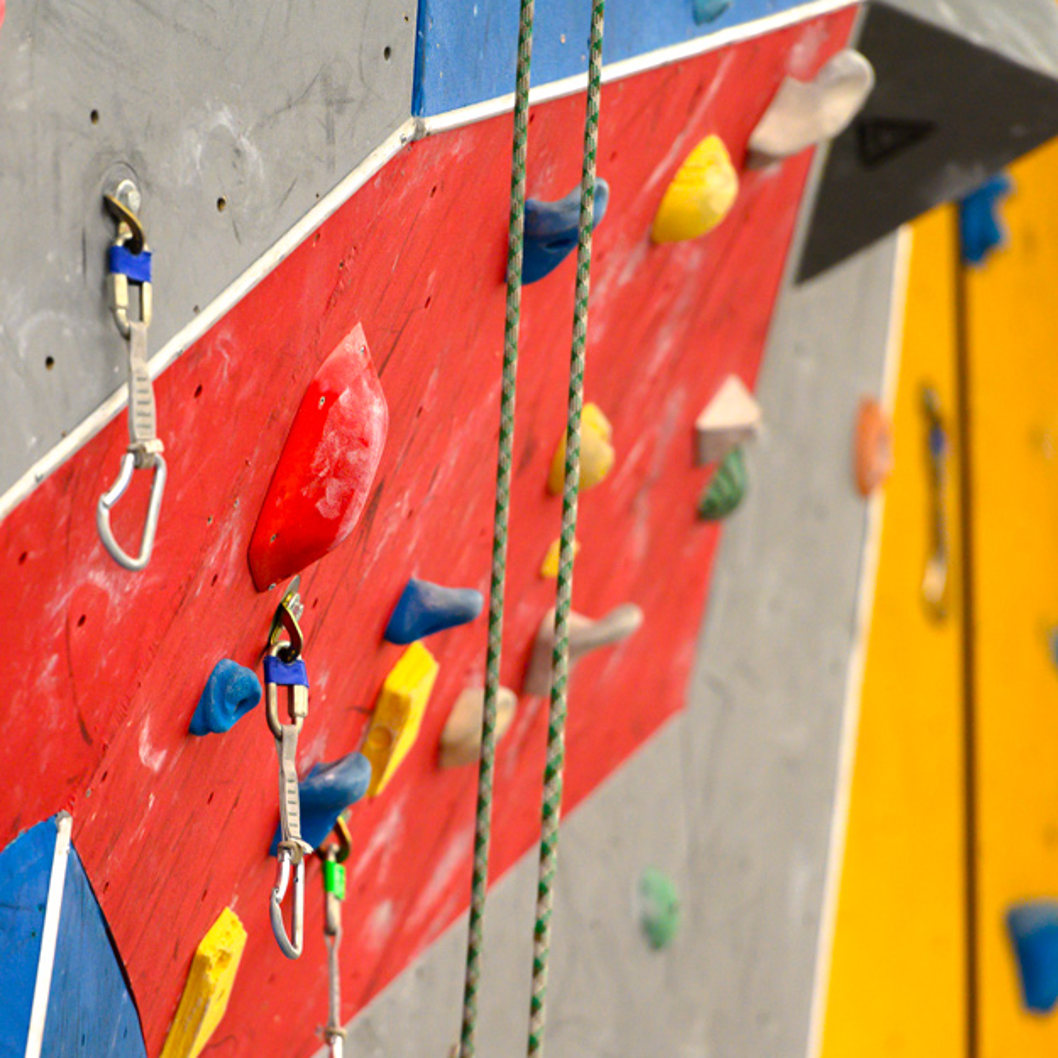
- Judge whether the white climbing hold at column 813, row 107 lies more than 4 metres away from the camera.
- No
- So which is further, the yellow climbing hold at column 203, row 997 or the quickdraw at column 137, row 373?
- The yellow climbing hold
- How far from the camera would you say the blue climbing hold at column 329, row 796 is?
- 2.00 metres
- Distance of the red climbing hold at column 324, row 464 from the lens?
- 1.85 metres
